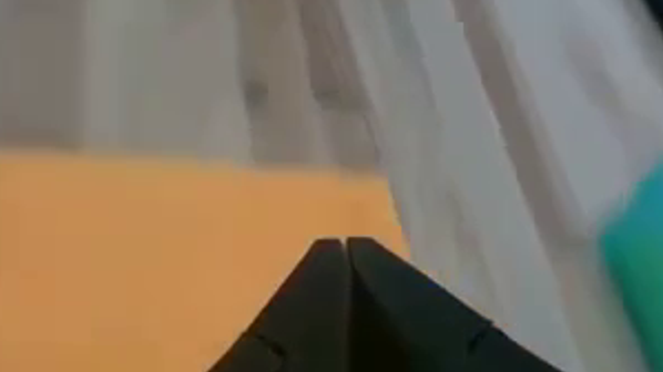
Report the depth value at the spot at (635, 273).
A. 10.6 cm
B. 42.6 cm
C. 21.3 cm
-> B.
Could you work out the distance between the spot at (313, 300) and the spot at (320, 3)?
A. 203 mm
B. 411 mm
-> B.
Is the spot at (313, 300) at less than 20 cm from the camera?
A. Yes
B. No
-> A.
